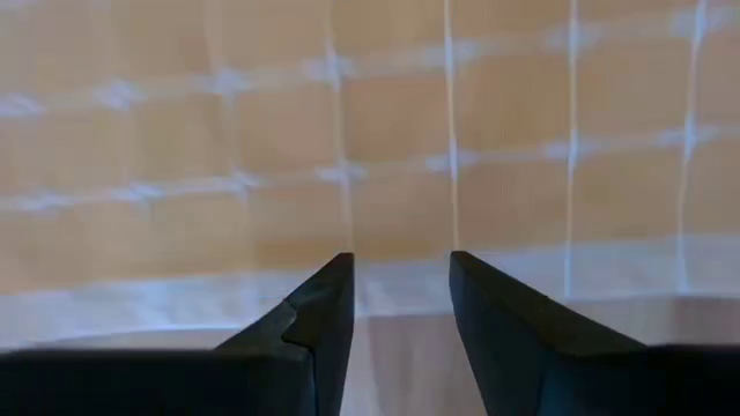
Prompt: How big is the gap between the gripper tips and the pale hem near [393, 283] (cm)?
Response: 2.0 cm.

